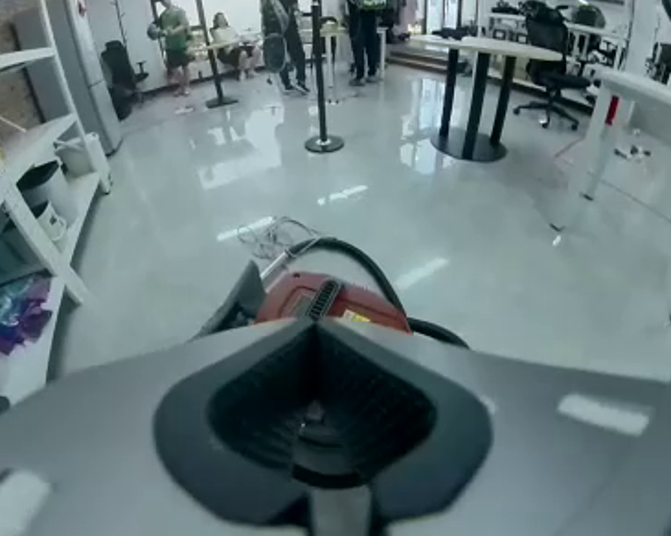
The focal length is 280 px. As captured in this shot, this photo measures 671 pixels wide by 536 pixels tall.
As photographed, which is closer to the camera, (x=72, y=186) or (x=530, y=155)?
(x=72, y=186)

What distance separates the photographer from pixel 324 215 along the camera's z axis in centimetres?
133.1

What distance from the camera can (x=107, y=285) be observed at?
1.03 metres

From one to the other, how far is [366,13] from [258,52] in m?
2.42

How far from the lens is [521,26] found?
97.58 inches

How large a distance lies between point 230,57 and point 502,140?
4534 mm

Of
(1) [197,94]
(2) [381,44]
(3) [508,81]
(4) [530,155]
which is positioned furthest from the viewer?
(1) [197,94]

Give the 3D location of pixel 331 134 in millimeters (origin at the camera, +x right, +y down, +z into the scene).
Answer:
(-20, -1039, 2009)

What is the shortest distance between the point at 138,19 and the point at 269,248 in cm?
520.6

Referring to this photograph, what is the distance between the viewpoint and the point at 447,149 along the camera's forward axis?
1746 millimetres

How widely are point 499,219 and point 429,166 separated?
0.59 metres

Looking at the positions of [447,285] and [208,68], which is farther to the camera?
[208,68]

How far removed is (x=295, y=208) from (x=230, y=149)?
1.01m

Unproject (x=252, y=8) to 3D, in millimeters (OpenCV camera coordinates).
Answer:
(-1554, -4866, 3649)

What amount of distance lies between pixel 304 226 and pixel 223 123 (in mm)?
1878

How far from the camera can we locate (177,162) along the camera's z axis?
1.80 metres

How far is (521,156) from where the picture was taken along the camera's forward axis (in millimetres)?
1681

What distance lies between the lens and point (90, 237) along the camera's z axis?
4.060 ft

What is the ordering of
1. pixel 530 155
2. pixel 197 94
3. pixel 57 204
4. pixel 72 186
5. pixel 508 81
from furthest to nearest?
pixel 197 94
pixel 530 155
pixel 508 81
pixel 72 186
pixel 57 204

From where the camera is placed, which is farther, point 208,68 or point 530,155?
point 208,68

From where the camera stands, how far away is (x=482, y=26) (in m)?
2.84

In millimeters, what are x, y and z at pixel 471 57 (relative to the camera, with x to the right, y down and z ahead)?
(2429, -3405, 3602)

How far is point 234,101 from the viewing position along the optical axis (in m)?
2.87
